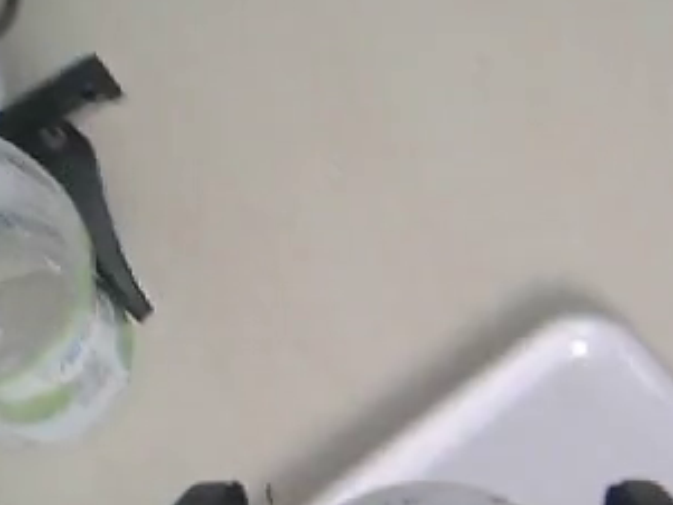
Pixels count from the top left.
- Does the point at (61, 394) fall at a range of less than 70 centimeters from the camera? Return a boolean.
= true
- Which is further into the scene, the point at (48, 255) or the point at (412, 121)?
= point at (412, 121)
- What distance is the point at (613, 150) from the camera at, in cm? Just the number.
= 50.7
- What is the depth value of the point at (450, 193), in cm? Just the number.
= 49.3
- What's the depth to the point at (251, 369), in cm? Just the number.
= 46.0
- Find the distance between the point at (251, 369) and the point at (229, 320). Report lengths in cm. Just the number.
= 2.3
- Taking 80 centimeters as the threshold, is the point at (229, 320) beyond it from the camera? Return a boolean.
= false
